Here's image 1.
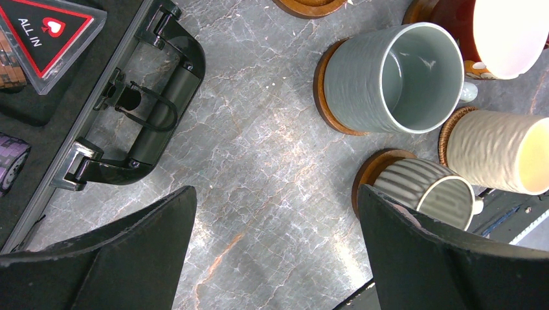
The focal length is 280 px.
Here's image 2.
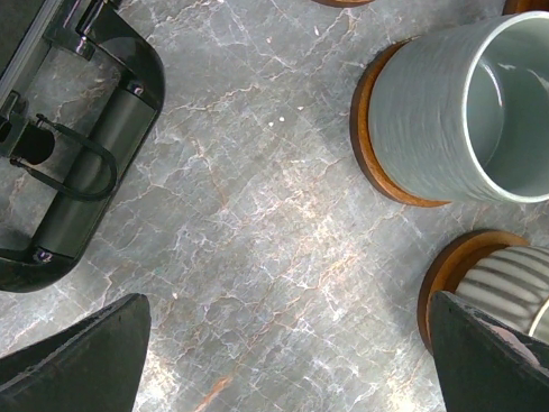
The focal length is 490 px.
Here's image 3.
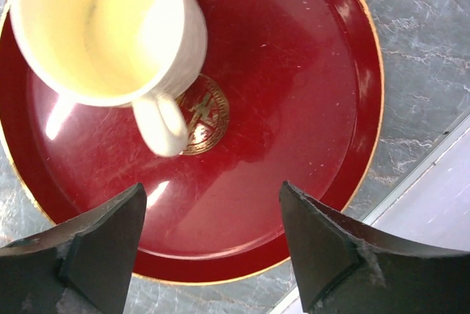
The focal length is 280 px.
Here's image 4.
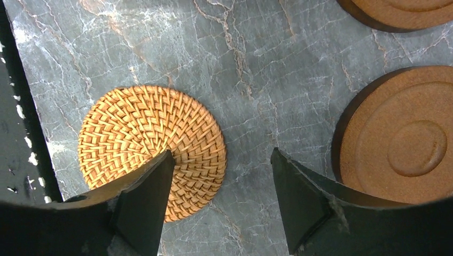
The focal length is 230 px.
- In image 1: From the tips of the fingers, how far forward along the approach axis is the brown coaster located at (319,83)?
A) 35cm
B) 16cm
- B
